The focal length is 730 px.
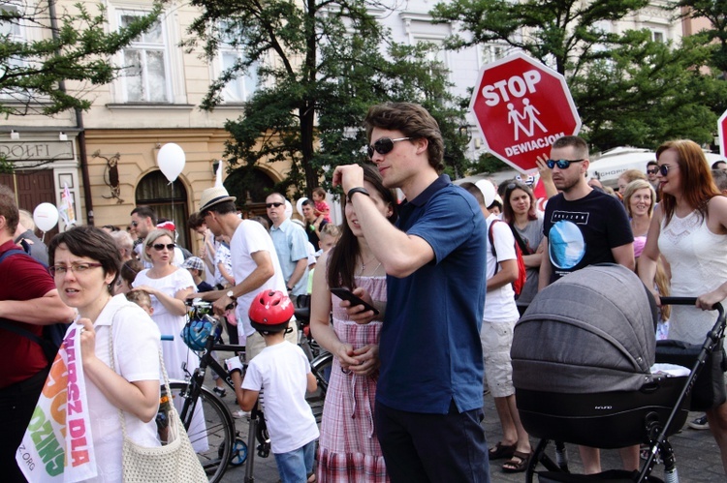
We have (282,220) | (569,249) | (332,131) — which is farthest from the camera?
(332,131)

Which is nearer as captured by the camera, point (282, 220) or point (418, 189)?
point (418, 189)

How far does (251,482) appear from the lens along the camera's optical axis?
4.57 metres

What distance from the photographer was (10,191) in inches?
151

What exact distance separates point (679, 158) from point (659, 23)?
98.4 ft

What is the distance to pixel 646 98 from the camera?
19766 millimetres

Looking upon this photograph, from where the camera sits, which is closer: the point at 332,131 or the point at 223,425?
the point at 223,425

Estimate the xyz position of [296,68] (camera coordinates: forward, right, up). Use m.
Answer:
(16.95, -1.56, 4.01)

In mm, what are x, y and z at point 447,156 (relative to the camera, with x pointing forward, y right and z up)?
(15984, 1829, 1860)

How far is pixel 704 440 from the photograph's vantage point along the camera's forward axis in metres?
5.10

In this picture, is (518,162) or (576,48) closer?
(518,162)

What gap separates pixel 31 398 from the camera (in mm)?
3520

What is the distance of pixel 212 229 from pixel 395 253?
350 centimetres

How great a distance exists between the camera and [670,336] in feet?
13.2

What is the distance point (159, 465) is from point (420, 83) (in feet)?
44.9

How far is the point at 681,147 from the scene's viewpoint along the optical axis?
3990mm

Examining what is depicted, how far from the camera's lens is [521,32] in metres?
24.1

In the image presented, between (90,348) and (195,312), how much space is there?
242 centimetres

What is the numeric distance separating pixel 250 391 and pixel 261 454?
1.07 metres

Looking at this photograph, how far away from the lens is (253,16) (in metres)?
15.4

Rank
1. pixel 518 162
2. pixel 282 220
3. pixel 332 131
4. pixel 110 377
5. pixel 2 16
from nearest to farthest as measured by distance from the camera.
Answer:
1. pixel 110 377
2. pixel 518 162
3. pixel 282 220
4. pixel 2 16
5. pixel 332 131

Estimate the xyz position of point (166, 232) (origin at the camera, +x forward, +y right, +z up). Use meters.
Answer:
(6.00, -1.61, 0.07)

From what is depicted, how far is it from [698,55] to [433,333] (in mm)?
20668
